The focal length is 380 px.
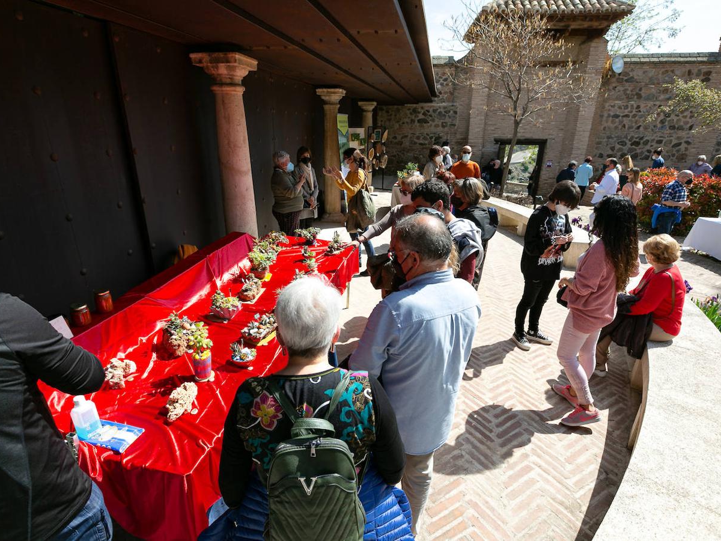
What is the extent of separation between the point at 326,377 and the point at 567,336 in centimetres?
276

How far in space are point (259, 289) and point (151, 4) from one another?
2.56m

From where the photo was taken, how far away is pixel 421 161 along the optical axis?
56.3 feet

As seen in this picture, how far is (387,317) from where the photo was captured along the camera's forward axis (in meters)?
1.76

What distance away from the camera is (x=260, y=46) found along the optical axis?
468 cm

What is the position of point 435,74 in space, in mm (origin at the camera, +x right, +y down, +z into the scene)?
(3005, -7884, 15509)

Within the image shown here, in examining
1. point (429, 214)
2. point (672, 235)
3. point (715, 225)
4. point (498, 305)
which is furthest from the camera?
point (672, 235)

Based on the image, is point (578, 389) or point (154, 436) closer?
point (154, 436)

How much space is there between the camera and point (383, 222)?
4.33m

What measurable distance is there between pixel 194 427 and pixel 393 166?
1710 centimetres

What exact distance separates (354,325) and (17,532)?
3851mm

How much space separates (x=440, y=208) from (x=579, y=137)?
14.6 m

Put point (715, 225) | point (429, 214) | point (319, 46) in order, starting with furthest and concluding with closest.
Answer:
point (715, 225), point (319, 46), point (429, 214)

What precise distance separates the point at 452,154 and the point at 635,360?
1385 centimetres

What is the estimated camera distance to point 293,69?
702 cm

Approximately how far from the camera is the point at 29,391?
1.34m

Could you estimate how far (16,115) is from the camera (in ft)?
9.55

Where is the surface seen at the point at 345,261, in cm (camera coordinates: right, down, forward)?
(-19, -12, 486)

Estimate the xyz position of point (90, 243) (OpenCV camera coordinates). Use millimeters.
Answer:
(-2632, -260, 3656)

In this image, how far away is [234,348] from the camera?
2.67 m

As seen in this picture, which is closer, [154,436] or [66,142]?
[154,436]

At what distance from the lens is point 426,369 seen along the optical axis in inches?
72.7
